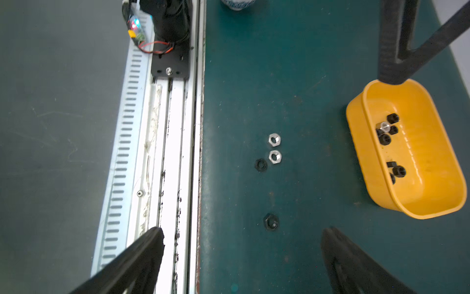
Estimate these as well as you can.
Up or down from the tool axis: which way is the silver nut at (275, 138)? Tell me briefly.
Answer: It's down.
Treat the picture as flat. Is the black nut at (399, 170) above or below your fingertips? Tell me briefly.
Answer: In the picture, the black nut at (399, 170) is above the fingertips.
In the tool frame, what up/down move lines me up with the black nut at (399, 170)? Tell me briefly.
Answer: The gripper should go 0.121 metres down.
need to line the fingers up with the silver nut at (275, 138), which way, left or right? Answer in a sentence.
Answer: In the photo, the silver nut at (275, 138) is found to the right of the gripper.
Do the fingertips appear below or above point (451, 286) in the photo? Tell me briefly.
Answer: In the photo, the fingertips are above point (451, 286).
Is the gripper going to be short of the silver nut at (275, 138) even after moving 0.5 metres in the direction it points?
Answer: No.
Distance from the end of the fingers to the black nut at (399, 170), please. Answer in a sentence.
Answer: Measured at the fingertips, my distance to the black nut at (399, 170) is 0.432 metres.
